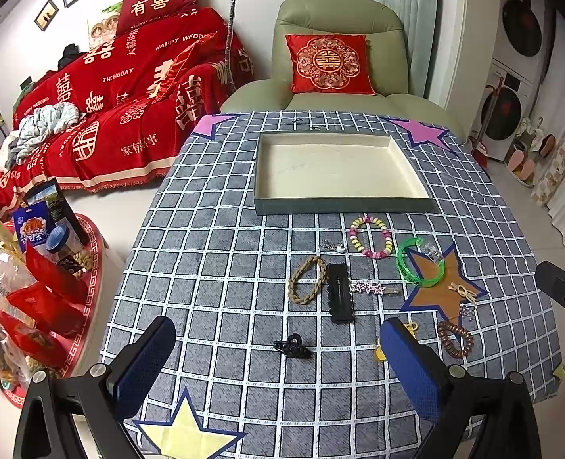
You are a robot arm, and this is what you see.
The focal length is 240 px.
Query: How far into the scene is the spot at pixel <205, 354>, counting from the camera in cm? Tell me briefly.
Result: 24.2 centimetres from the camera.
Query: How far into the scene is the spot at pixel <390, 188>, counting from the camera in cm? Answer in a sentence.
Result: It's about 40.8 centimetres away.
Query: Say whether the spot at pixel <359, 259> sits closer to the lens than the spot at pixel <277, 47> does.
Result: yes
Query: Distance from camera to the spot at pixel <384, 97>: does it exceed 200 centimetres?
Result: no
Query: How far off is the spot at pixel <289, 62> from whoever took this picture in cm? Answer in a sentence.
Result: It's roughly 107.7 centimetres from the lens.
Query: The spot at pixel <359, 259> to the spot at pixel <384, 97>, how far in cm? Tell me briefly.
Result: approx 108.6 centimetres
